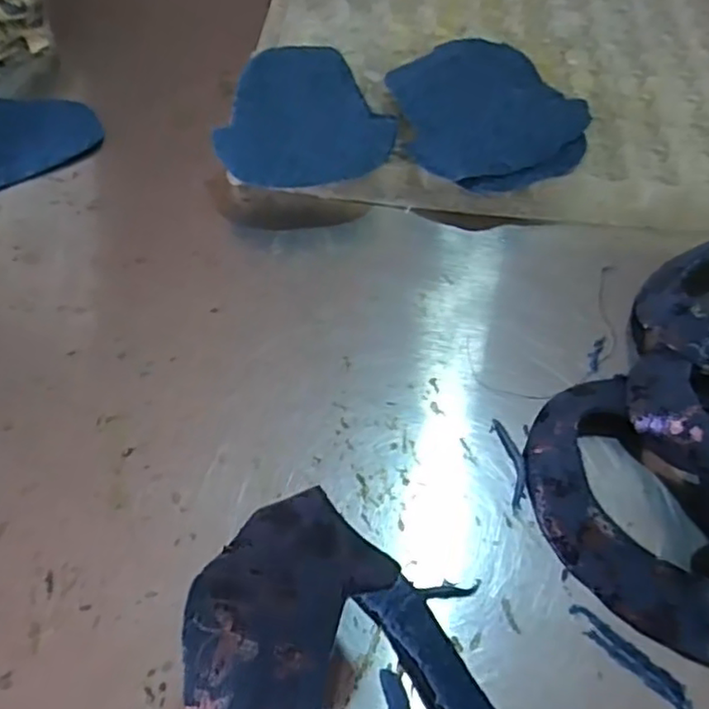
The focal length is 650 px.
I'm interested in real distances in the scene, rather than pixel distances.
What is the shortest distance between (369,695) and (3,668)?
17.7cm

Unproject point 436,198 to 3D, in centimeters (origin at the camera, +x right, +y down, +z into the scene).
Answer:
(6.1, -11.6, 48.9)

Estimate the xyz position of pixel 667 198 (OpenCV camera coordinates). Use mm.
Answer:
(229, -114, 478)

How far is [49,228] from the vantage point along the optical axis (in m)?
0.477

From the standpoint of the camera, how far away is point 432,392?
0.404m

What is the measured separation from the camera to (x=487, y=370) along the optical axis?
41.6 cm

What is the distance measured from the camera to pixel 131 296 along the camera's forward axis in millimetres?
441

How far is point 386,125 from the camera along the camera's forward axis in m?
0.483

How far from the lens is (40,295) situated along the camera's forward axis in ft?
1.451

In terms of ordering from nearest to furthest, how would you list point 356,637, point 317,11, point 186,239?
point 356,637, point 186,239, point 317,11

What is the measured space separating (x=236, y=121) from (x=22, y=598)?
1.122ft

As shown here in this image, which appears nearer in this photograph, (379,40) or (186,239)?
(186,239)

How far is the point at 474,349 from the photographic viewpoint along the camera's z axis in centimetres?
42.7

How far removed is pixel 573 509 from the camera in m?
0.350

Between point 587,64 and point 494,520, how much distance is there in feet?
1.453

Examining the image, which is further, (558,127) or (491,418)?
(558,127)

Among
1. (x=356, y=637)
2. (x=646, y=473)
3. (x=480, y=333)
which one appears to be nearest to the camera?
(x=356, y=637)

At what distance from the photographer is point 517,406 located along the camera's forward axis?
0.399m

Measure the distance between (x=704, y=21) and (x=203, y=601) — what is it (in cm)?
70.1

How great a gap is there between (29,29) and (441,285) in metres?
0.443

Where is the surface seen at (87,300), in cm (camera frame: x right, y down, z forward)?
(-17.9, -3.6, 43.7)

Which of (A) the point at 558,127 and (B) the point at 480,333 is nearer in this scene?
(B) the point at 480,333

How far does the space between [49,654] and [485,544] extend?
226 mm
